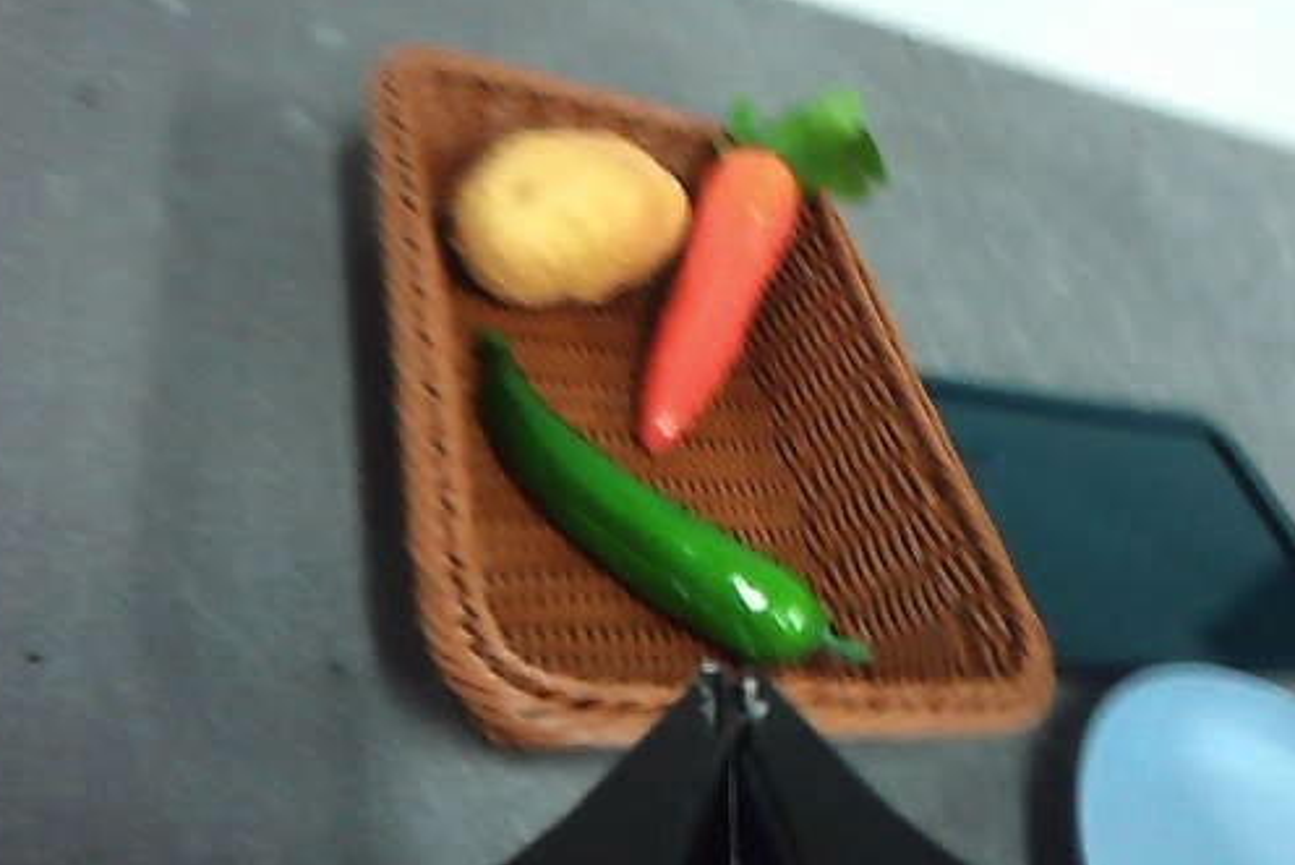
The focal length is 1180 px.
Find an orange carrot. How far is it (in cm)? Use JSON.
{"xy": [714, 293], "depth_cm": 44.2}
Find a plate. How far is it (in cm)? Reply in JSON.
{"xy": [1262, 845], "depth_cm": 44.8}
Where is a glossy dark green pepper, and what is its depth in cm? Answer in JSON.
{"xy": [640, 526], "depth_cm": 36.4}
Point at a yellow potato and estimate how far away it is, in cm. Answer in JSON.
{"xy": [570, 215], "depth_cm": 42.0}
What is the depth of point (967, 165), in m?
0.754
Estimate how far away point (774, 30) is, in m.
0.766
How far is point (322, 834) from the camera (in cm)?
30.1
